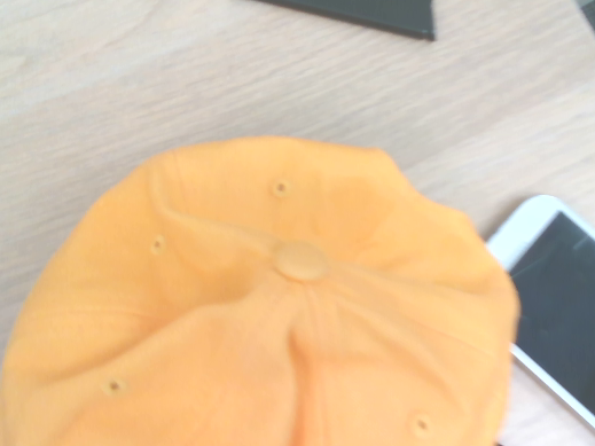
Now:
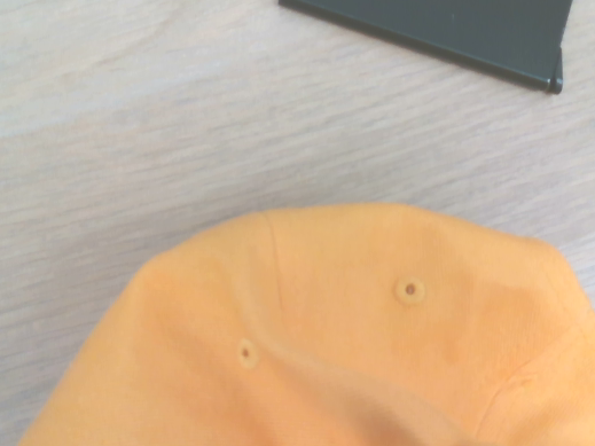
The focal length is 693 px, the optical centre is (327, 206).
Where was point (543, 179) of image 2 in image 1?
[430, 102]
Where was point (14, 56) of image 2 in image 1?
[47, 45]
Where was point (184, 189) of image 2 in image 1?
[172, 128]
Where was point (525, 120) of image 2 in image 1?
[414, 62]
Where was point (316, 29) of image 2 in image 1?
[258, 9]
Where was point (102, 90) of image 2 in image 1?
[110, 63]
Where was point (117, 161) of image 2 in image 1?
[124, 111]
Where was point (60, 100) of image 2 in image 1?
[81, 73]
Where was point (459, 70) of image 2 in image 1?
[363, 30]
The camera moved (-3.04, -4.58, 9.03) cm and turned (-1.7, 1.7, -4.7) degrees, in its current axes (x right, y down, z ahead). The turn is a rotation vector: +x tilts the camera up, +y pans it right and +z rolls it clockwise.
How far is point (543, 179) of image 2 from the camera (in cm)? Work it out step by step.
Same point in image 1: (430, 102)
Lens distortion: small
With the camera's turn undone = (430, 102) rotated by (1.7, -1.7, 4.7) degrees = (419, 89)
Disparity in x = 419 - 543 = -124 px
Pixels from centre = 419 - 327 = 92 px
Depth = (focal length * move right - pixels from centre * move ahead) / disparity = (693 * (-3.04) - 92 * 9.03) / (-124) = (-2106.72 - 830.76) / (-124) = -2937.48 / (-124) = 23.7 cm
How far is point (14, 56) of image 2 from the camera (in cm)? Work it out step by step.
Same point in image 1: (47, 45)
Lens distortion: small
With the camera's turn undone = (47, 45) rotated by (1.7, -1.7, 4.7) degrees = (36, -3)
Disparity in y = -3 - 56 = -59 px
Pixels from centre = -3 - 206 = -209 px
Depth = (focal length * move down - pixels from centre * move ahead) / disparity = (693 * (-4.58) - (-209) * 9.03) / (-59) = (-3173.94 - (-1887.27)) / (-59) = -1286.67 / (-59) = 21.8 cm
